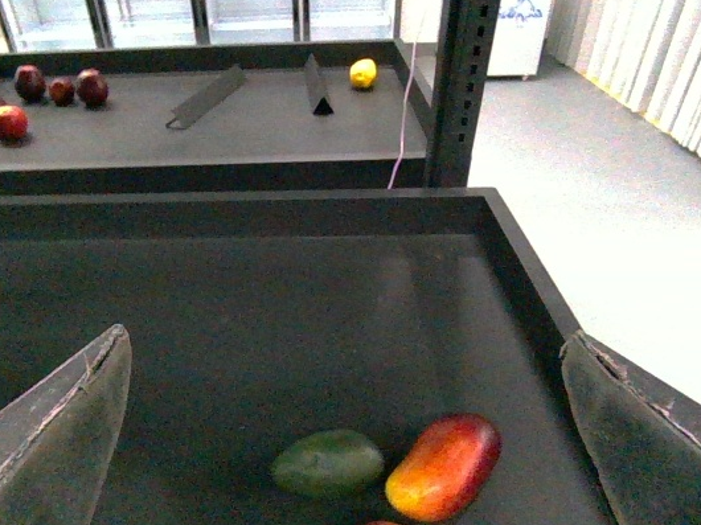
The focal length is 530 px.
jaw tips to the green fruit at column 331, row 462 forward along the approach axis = 0.22 meters.
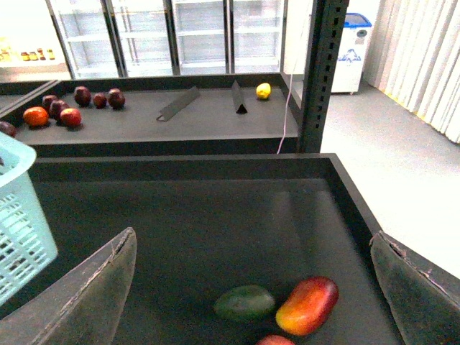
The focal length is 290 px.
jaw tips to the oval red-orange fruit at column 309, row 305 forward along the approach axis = 0.21 meters.
